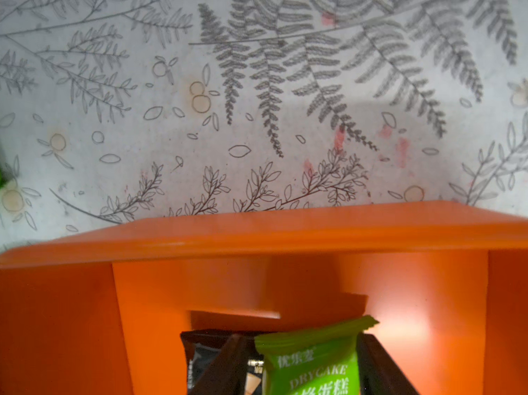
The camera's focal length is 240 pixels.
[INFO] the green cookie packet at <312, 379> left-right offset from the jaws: right by 6 mm
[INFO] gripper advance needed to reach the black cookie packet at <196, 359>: 8 mm
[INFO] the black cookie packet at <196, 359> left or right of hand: left
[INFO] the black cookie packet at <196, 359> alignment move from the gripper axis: left by 48 mm, down by 21 mm
